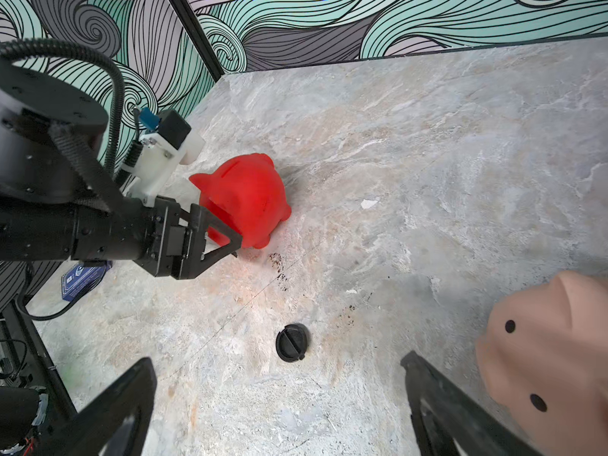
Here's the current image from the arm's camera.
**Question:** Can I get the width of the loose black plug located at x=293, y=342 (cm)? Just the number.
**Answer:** 3.8

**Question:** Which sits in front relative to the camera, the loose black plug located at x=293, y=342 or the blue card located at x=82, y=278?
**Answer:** loose black plug

